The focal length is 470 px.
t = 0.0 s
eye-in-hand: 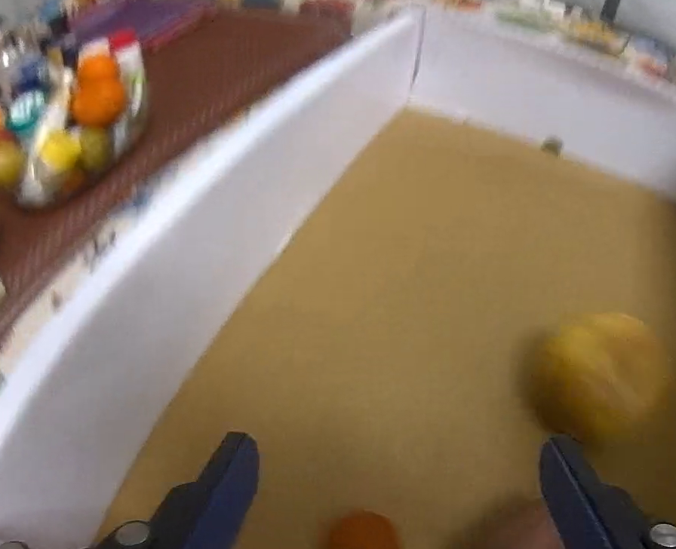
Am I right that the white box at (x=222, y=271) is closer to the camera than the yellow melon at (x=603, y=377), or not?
no
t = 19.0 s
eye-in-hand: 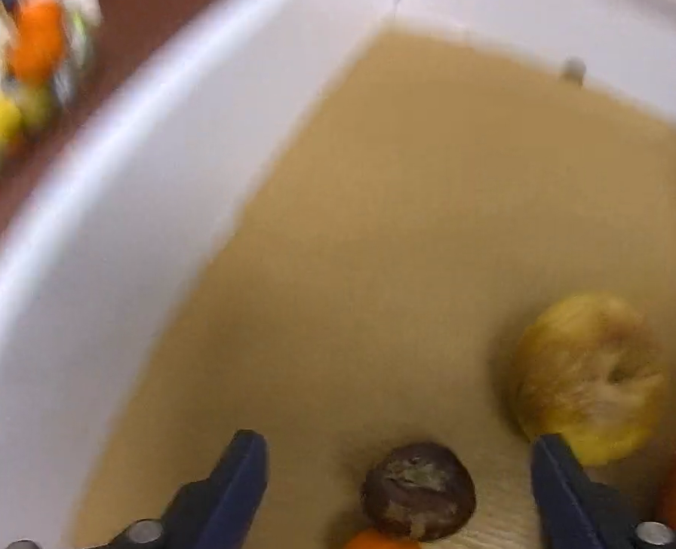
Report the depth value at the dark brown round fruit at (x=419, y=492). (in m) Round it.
Maybe 0.14 meters.
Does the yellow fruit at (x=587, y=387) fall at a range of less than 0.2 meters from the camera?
yes
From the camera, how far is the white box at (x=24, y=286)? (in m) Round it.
Roughly 0.12 meters.
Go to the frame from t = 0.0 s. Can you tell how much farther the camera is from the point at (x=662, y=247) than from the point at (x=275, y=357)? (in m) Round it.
0.06 meters behind.
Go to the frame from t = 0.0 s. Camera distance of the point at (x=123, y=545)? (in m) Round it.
The point at (x=123, y=545) sits about 0.07 meters away.
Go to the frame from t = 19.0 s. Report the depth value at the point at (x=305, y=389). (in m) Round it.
Approximately 0.19 meters.
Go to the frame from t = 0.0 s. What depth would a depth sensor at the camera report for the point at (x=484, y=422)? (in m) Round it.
Depth: 0.22 meters.
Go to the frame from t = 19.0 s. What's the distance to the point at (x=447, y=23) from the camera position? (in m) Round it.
That's 0.31 meters.
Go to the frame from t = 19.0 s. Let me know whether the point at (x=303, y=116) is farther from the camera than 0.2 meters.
yes
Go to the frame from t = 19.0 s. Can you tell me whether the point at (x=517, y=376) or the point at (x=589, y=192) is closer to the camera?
That would be the point at (x=517, y=376).
